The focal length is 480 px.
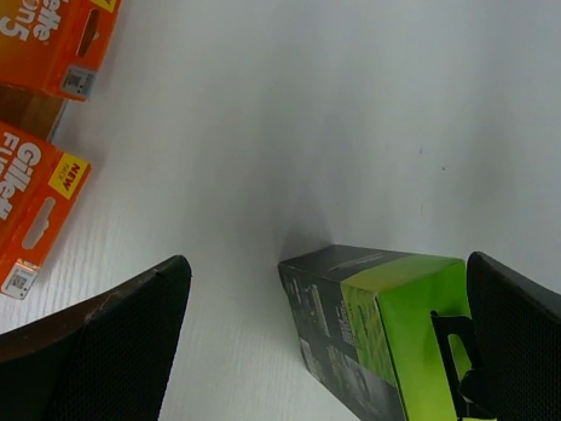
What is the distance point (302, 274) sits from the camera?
0.335 metres

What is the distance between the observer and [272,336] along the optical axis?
1.294 ft

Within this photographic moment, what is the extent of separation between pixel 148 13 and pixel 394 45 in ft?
0.708

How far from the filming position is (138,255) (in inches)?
14.54

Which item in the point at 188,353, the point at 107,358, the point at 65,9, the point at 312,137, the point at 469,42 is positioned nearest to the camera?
the point at 107,358

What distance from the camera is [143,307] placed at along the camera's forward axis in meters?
0.117

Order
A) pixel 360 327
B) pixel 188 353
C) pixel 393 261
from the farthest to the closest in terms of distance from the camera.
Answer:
pixel 188 353
pixel 393 261
pixel 360 327

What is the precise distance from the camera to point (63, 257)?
35.6cm

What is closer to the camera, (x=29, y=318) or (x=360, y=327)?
(x=360, y=327)

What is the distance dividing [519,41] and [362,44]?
18.5 cm

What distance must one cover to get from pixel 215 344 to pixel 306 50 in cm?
25.7

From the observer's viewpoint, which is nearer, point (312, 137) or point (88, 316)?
point (88, 316)

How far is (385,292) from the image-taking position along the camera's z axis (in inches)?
8.78

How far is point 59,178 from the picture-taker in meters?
0.328

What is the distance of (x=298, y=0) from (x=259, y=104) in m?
0.100

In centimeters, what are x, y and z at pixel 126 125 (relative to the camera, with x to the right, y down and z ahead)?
(-11.5, -6.4, 36.9)

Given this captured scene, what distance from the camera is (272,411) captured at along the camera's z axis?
39.3 cm

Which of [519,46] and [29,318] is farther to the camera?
[519,46]

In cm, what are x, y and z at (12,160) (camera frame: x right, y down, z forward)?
(-16.8, -3.2, 31.5)

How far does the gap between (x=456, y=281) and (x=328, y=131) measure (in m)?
0.213

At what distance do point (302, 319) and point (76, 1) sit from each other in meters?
0.275

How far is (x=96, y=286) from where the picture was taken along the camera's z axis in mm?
361

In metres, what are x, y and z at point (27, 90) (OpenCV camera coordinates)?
(-0.164, -0.079, 0.323)
